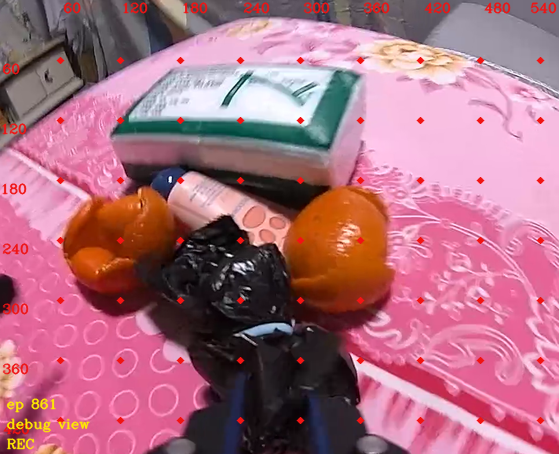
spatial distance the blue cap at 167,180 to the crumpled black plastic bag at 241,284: 4 inches.
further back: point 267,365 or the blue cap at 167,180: The blue cap at 167,180.
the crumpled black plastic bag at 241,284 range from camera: 6 inches.
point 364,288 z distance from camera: 6 inches.
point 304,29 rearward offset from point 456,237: 11 inches.
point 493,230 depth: 7 inches.
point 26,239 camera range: 9 inches.
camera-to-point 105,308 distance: 7 inches.
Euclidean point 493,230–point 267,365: 6 inches.
